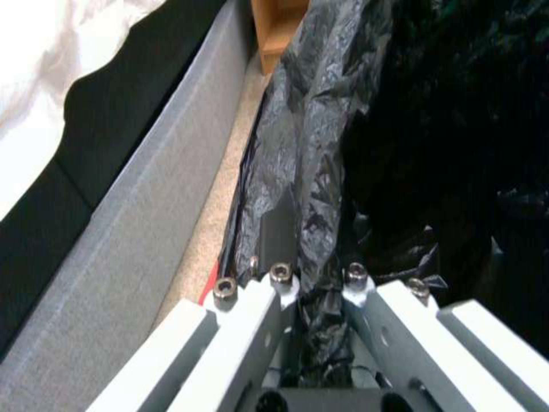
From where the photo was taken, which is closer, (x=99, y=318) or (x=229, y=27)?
(x=99, y=318)

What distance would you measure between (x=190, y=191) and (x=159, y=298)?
0.179 meters

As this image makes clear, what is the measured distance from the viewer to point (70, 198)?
1.234 ft

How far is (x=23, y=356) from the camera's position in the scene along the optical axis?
31.1 centimetres

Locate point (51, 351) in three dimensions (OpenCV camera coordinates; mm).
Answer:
(-268, 132, 334)

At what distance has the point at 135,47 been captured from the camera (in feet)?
1.593

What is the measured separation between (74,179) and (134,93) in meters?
0.165

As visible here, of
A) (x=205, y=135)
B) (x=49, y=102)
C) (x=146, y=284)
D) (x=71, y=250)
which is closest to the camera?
(x=49, y=102)

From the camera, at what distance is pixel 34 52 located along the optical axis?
0.261 metres

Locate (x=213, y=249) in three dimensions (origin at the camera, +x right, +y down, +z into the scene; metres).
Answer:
(-0.126, 0.069, 0.587)

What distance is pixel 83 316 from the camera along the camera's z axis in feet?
1.219

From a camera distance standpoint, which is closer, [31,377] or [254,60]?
[31,377]

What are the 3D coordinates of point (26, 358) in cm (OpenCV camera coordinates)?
(-27.8, 12.9, 31.2)

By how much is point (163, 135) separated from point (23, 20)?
0.929 ft

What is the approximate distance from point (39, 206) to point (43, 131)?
0.101 m

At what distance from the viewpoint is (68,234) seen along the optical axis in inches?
14.76

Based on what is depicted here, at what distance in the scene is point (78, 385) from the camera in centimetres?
36.5

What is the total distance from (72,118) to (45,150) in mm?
119

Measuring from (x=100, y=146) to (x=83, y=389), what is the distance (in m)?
0.258

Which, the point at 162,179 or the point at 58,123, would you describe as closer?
the point at 58,123

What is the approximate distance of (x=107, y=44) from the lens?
36.4cm

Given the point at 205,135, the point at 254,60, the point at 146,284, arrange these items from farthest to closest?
the point at 254,60 → the point at 205,135 → the point at 146,284

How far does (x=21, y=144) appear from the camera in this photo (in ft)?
0.842
